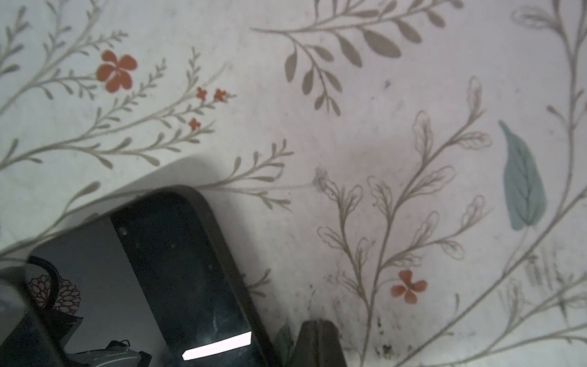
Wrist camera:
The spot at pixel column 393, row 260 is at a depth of 8.9 centimeters.
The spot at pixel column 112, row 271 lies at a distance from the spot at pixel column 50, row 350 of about 3.9 centimeters.
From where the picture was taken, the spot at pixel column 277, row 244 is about 9.6 centimeters away.
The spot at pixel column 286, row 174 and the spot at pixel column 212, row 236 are 3.2 centimeters apart.
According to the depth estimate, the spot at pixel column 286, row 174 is 9.3 centimeters from the camera.
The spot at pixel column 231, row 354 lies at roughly 9.1 centimeters from the camera.
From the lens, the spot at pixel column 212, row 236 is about 8.8 centimeters away.
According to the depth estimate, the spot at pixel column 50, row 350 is 10.2 centimeters from the camera.
